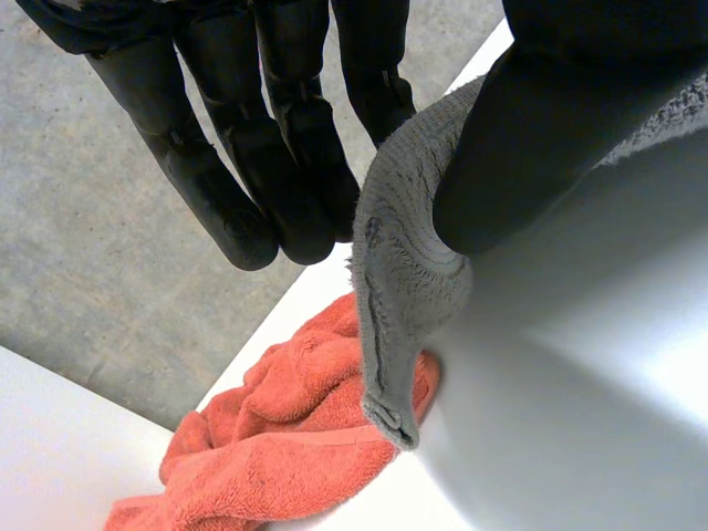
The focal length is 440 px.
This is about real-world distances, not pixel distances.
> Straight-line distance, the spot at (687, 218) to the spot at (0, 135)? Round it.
~62 cm
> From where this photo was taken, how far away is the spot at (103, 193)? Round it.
~51 cm
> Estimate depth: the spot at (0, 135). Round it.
~47 cm
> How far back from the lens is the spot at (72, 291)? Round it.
~52 cm
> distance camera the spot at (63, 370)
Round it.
~54 cm
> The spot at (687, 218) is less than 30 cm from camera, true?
yes
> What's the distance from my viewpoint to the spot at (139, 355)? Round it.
~57 cm
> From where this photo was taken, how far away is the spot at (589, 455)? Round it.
~17 cm
